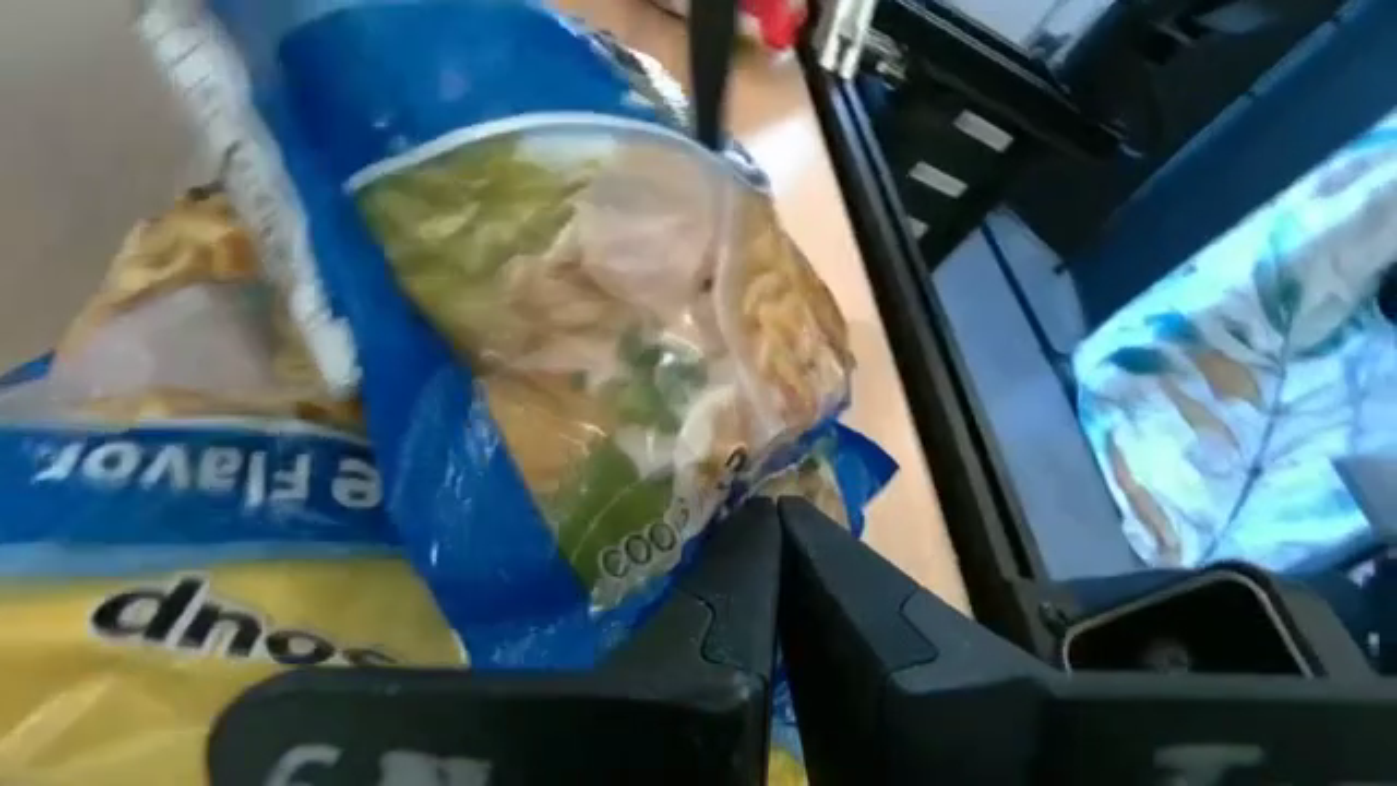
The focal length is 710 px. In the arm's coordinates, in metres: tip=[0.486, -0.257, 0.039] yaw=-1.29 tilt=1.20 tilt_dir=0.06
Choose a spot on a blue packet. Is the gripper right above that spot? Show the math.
Blue packet: at (592, 328)
Where the gripper would land: (662, 625)
Gap right in the picture: about -0.035 m
Gap up in the picture: about 0.014 m
Picture right, in the arm's axes = (cos(yaw), sin(yaw)) = (cos(-1.29), sin(-1.29)) = (0.277, -0.961)
Picture up, in the arm's axes = (-sin(yaw), cos(yaw)) = (0.961, 0.277)
Move = gap right * picture right + gap up * picture up = -0.035 * (0.277, -0.961) + 0.014 * (0.961, 0.277) = (0.004, 0.038) m
Target = tip + move = (0.486, -0.257) + (0.004, 0.038) = (0.490, -0.219) m
Distance to move = sqrt(0.004^2 + 0.038^2) = 0.038 m
Lined up (within 0.02 m)? 0.038 >= 0.02, so no
